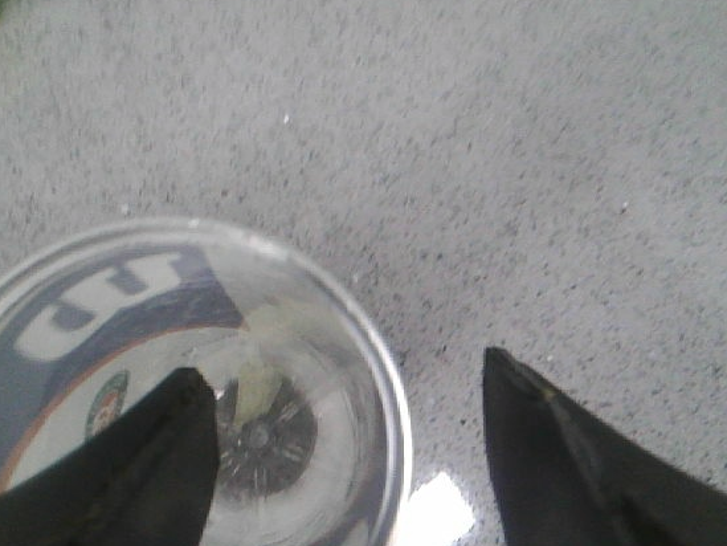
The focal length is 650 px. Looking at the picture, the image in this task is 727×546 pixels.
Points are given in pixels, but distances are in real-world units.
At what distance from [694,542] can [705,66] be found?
0.39m

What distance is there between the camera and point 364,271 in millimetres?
327

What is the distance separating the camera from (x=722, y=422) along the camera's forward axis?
1.092 feet

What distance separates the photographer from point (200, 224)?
1.043ft

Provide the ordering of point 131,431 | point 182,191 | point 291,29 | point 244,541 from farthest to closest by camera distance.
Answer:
1. point 291,29
2. point 182,191
3. point 244,541
4. point 131,431

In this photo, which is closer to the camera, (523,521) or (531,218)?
(523,521)

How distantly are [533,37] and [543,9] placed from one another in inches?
0.80

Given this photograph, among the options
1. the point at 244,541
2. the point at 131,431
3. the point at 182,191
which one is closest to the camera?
the point at 131,431

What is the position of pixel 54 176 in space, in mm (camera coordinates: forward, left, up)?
(317, 152, 47)

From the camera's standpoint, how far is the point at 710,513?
71mm

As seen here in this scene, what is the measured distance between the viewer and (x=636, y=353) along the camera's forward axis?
33.6cm

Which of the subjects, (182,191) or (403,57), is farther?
(403,57)

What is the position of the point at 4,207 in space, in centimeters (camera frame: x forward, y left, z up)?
(31.0, 17.2, 3.2)

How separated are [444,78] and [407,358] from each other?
0.16m

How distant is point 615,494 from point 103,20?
1.148 ft

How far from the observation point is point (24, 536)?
0.216 feet

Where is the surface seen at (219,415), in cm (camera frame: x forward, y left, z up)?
(30.1, 6.7, -6.6)

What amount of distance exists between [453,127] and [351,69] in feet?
0.21

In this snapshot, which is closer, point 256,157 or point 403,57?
point 256,157

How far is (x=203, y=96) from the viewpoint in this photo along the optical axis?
1.108ft

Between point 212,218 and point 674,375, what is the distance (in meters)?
0.25

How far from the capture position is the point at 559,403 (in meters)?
0.10

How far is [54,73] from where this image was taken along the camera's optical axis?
0.33 m
